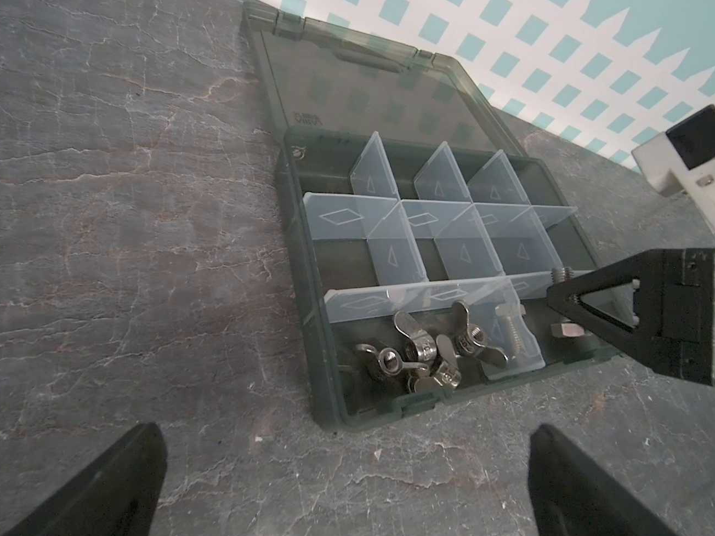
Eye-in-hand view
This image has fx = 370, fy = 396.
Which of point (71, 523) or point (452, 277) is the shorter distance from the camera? Point (71, 523) sits closer.
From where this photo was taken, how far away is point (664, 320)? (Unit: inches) About 8.7 inches from the camera.
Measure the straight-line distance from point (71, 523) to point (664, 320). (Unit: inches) About 10.8 inches.
